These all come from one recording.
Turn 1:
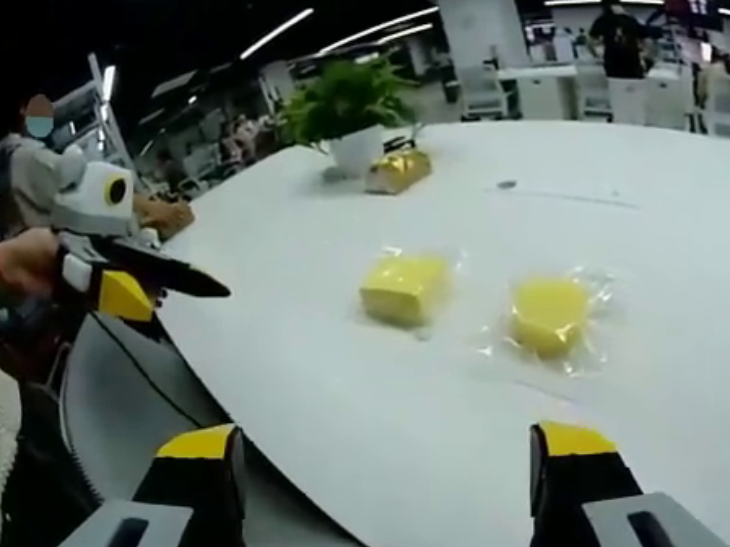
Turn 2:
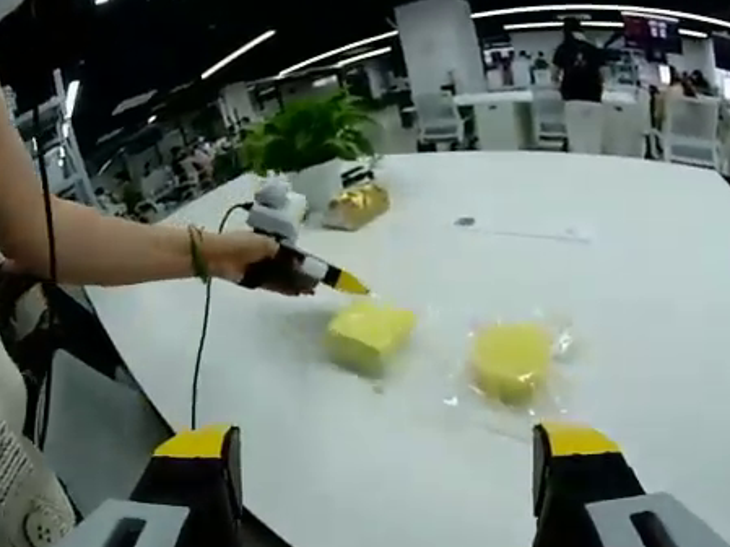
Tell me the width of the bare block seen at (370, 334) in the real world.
9.6 centimetres.
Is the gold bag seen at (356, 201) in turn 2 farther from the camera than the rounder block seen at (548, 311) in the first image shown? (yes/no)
Yes.
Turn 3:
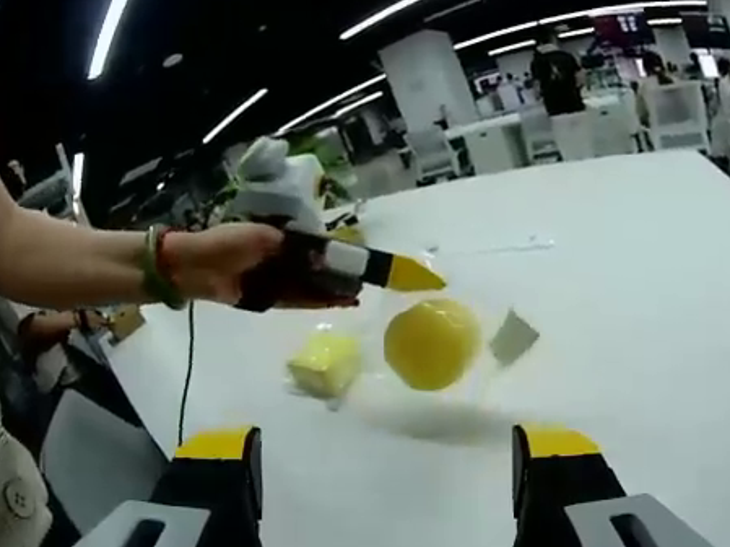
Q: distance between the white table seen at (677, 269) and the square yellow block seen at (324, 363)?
47.9 centimetres.
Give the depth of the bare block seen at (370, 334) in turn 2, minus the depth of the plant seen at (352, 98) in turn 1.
-39.9 centimetres.
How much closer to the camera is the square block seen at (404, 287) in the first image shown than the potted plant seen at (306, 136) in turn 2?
40.1 centimetres.
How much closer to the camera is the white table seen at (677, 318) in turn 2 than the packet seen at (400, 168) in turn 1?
41.2 centimetres.
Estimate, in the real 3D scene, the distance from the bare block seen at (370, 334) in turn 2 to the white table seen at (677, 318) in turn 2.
39.2 centimetres.
